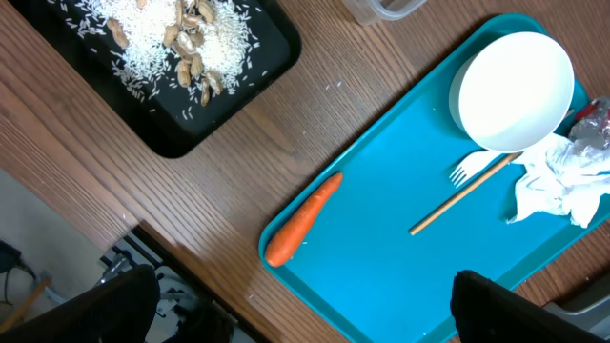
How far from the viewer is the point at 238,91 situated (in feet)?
1.096

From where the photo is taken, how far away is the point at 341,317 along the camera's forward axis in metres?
0.420

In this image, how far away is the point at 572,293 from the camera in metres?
0.442

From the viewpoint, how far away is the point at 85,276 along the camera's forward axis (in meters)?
1.230

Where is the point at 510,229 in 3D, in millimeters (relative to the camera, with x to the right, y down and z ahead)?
(268, 74, 403)

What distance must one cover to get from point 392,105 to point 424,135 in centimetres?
5.4

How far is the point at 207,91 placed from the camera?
329 mm

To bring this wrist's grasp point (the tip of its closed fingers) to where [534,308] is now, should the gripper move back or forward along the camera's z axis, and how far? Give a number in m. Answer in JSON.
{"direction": "back", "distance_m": 0.027}

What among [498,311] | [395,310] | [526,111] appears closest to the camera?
[498,311]

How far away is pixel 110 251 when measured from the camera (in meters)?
0.368

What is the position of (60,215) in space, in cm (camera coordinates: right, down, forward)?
(-29.0, 5.1, 36.1)

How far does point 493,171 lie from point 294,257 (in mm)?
265

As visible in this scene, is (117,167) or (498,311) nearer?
(498,311)

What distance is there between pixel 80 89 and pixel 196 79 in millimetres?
124

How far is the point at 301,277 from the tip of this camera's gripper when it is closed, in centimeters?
32.3

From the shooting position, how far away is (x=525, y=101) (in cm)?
34.7

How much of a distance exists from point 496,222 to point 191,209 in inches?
15.17

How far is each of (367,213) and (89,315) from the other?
341 mm

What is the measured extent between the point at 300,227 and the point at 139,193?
19.2 cm

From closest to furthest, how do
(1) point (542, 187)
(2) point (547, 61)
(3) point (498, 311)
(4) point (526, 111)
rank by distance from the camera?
(3) point (498, 311) → (2) point (547, 61) → (4) point (526, 111) → (1) point (542, 187)

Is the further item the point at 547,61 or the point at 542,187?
the point at 542,187

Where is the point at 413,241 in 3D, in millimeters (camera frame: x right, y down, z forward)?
(137, 89, 398)

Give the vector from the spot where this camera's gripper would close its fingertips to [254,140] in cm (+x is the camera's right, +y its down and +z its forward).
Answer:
(-5.8, -7.0, 25.7)

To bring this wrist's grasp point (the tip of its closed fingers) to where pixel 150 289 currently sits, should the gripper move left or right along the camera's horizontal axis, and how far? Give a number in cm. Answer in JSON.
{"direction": "left", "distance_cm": 4.6}

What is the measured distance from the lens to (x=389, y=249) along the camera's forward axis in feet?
1.307

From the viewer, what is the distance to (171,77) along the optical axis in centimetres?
32.4

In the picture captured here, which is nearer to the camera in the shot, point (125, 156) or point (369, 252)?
point (125, 156)
